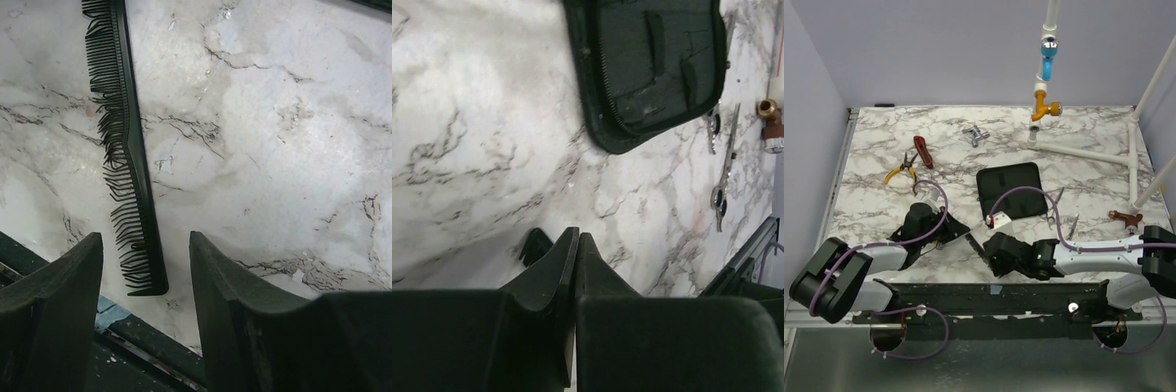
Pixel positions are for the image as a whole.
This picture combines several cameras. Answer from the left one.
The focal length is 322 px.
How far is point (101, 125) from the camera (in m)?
0.173
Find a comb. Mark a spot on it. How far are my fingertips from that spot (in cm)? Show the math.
Where the fingertips would meet: pixel (145, 240), depth ≈ 14.9 cm
Comb: pixel (123, 147), depth ≈ 17.3 cm
Forward = object depth - fingertip depth = 17.3 - 14.9 = 2.4 cm
Right of the fingertips ≈ -1.2 cm
Down from the fingertips ≈ -4.7 cm
Straight-line distance = sqrt(forward^2 + right^2 + down^2) = sqrt(2.4^2 + (-1.2)^2 + (-4.7)^2) = 5.4 cm
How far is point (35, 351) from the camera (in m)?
0.066
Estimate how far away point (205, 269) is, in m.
0.098
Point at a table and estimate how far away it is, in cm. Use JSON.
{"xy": [286, 122], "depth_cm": 15.9}
